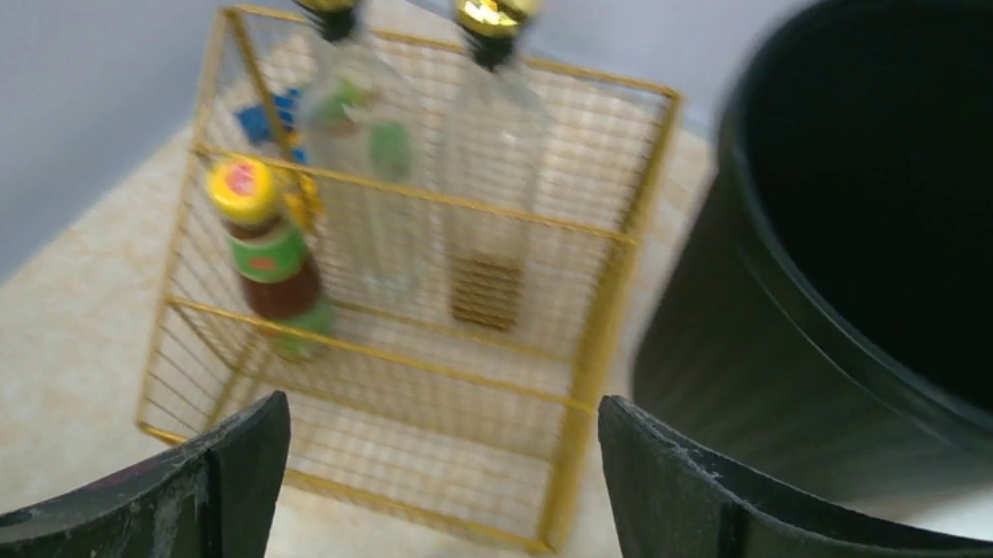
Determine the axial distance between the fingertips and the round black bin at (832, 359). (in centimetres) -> Only counting the approach direction, the round black bin at (832, 359) is forward of the fingertip plane by 4.2 centimetres.
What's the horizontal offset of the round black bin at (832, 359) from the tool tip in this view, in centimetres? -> Lining my fingers up with the round black bin at (832, 359) takes a sideways move of 13.6 centimetres to the right.
